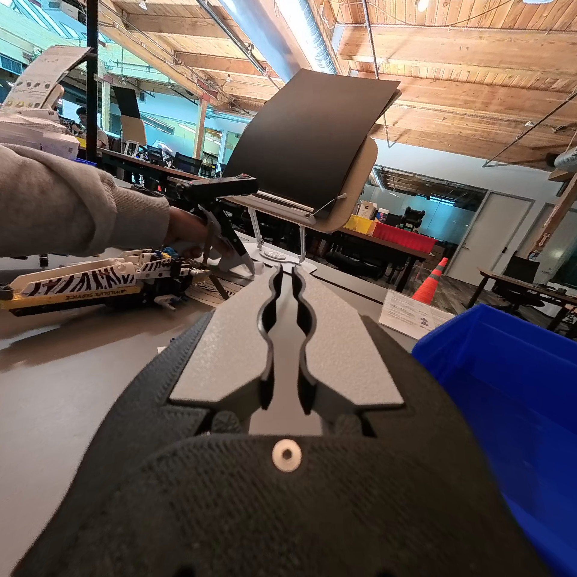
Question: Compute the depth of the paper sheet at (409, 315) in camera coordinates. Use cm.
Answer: roughly 53.3 centimeters

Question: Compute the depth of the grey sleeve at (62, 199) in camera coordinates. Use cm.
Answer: roughly 24.8 centimeters

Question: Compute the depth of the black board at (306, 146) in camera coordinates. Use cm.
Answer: roughly 55.4 centimeters

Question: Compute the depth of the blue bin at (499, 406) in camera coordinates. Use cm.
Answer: roughly 30.2 centimeters

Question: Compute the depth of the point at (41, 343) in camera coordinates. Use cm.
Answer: roughly 20.2 centimeters

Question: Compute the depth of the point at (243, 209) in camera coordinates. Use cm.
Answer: roughly 215.5 centimeters

